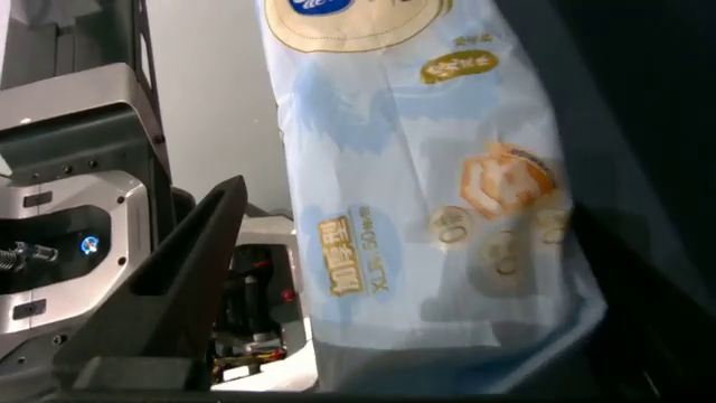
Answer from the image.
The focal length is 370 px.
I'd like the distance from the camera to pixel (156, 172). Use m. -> 0.363 meters.
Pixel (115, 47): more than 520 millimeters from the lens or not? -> No.
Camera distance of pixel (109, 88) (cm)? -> 34.1 centimeters.
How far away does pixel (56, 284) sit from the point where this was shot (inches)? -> 11.7 inches.
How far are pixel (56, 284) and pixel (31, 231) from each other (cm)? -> 6.2 centimeters.
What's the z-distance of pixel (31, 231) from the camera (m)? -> 0.319 meters.
